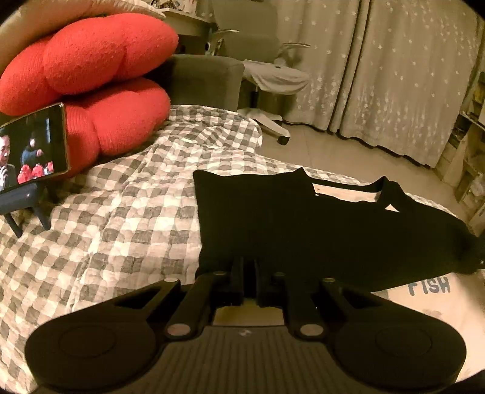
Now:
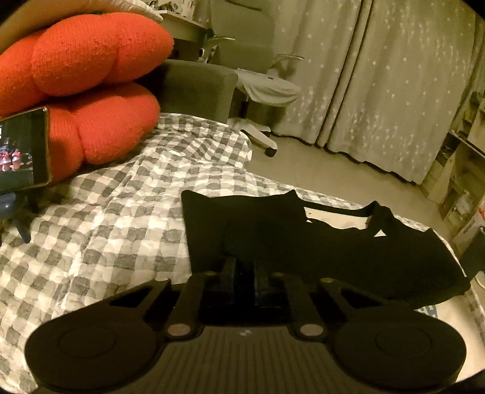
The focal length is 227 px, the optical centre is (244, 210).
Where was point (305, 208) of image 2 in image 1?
[314, 184]
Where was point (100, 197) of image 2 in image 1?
[117, 183]
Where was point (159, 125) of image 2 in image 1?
[170, 117]
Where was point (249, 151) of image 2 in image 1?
[259, 136]
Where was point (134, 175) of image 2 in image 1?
[149, 162]
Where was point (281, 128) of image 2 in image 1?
[293, 116]
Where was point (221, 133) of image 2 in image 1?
[231, 121]
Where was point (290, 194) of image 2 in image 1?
[299, 171]
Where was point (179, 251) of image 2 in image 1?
[193, 225]
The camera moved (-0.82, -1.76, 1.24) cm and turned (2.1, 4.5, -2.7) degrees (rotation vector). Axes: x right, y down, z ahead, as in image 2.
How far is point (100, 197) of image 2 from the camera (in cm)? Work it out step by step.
Same point in image 1: (117, 183)
Lens distortion: too large to triangulate
Estimated depth ≈ 24.4 cm
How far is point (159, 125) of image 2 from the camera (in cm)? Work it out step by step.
Same point in image 1: (170, 117)
Lens distortion: too large to triangulate
Estimated depth ≈ 47.4 cm
